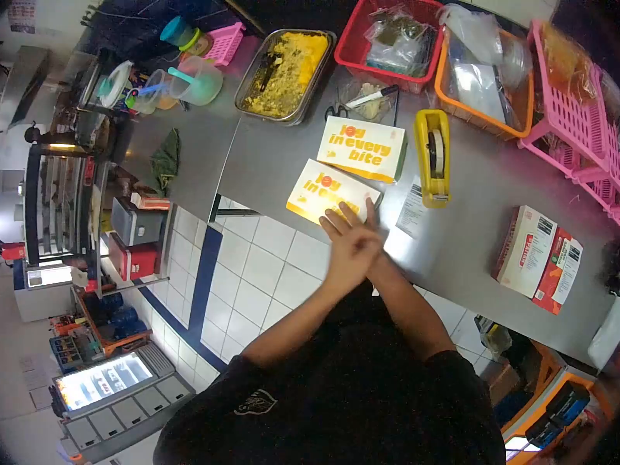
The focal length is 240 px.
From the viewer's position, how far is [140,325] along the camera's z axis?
253.3 centimetres

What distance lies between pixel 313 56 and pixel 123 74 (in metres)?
0.94

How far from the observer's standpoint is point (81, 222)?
117.7 centimetres

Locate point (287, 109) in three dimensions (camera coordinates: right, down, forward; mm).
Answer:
(-57, -320, 560)

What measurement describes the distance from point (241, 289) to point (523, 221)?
1.75 meters

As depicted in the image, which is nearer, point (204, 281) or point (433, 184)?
point (433, 184)

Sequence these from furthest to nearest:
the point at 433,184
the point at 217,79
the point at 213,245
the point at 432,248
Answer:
the point at 213,245, the point at 217,79, the point at 432,248, the point at 433,184

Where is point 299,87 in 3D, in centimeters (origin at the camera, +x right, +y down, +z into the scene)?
(-2.5, -38.6, 55.3)

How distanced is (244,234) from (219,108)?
3.451 ft

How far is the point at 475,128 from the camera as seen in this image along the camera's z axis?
398mm

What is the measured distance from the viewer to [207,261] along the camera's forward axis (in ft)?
6.05

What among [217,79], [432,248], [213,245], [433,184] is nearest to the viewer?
[433,184]

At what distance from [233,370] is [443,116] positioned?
23.02 inches

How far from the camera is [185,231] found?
186.5cm

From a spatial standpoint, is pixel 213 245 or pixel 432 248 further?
pixel 213 245

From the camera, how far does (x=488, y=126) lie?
0.36 m

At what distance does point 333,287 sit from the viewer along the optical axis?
369 millimetres

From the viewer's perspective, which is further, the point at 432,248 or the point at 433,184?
the point at 432,248

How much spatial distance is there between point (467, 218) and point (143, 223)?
2.22 meters

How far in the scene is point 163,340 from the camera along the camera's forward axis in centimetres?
230.6

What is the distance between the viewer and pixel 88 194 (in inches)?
45.74

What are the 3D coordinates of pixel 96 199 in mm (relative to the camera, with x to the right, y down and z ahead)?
(-1522, -234, 1190)

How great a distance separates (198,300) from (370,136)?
6.729ft
